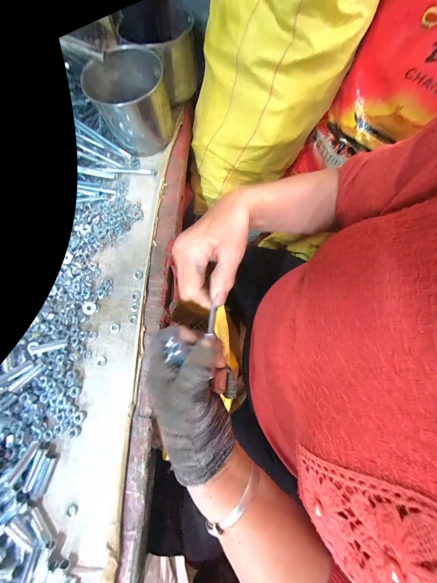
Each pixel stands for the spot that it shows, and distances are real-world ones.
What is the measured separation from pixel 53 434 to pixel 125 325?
16.4cm

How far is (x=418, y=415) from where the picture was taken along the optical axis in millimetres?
118

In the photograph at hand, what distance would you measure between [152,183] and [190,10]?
0.945 feet

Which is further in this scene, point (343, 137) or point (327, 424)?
point (343, 137)

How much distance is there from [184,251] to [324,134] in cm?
42.2

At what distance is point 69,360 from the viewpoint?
290mm

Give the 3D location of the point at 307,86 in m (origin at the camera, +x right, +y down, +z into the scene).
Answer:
(0.140, -0.321, 0.311)

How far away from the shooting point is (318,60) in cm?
27.6

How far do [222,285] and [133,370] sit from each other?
0.198 m

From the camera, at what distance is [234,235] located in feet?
0.664

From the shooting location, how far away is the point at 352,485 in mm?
132

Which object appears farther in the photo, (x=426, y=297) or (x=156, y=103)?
(x=156, y=103)

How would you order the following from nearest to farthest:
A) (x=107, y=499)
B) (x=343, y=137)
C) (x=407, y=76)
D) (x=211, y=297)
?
(x=211, y=297)
(x=107, y=499)
(x=407, y=76)
(x=343, y=137)

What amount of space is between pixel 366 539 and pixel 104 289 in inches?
14.69

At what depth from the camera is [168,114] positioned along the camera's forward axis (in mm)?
354

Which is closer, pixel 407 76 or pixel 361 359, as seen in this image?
pixel 361 359

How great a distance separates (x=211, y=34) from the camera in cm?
31.0

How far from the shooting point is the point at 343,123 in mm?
346

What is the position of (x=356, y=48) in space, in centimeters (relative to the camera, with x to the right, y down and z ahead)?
(21.0, -36.9, 30.2)

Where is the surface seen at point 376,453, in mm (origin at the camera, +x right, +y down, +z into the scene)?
(102, 105, 129)

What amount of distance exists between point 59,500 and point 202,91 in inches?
26.19

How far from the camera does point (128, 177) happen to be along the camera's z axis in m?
0.376

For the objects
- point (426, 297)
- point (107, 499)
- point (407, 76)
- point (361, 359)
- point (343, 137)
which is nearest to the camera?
point (426, 297)
